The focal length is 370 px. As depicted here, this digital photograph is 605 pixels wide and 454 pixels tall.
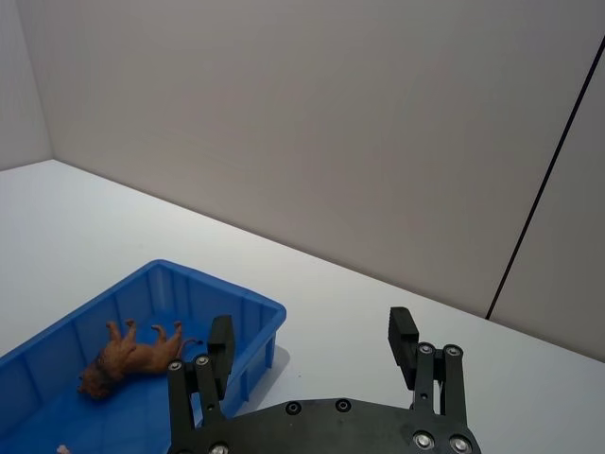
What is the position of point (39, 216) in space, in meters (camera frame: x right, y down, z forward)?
(-0.459, -0.020, 0.647)

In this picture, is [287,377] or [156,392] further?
[287,377]

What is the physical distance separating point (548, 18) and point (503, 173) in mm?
157

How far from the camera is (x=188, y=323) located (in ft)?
1.452

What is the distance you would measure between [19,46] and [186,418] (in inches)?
36.90

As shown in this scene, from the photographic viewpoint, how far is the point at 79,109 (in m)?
0.766

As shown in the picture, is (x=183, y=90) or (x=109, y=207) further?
(x=109, y=207)

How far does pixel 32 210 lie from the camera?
26.03 inches

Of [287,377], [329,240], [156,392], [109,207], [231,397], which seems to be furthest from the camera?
[109,207]

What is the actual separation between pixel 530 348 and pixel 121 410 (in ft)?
1.526

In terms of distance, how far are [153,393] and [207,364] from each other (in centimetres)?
26.7

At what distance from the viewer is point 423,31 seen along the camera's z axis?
414 mm

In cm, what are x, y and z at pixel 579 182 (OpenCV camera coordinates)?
(29.9, -4.9, 39.5)

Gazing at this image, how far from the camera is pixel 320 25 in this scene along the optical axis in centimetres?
46.6

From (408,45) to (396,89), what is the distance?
49 millimetres

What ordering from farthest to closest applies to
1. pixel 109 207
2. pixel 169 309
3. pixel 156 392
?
pixel 109 207, pixel 169 309, pixel 156 392

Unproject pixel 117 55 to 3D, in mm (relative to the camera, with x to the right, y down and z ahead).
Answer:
(-325, -306, 655)

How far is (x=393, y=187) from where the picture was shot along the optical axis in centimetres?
50.1

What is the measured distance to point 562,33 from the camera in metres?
0.357

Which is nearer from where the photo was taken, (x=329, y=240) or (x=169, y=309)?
(x=169, y=309)

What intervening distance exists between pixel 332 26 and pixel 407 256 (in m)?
0.320

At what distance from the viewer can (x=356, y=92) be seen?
0.476 m

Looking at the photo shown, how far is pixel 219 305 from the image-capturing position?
0.414 metres
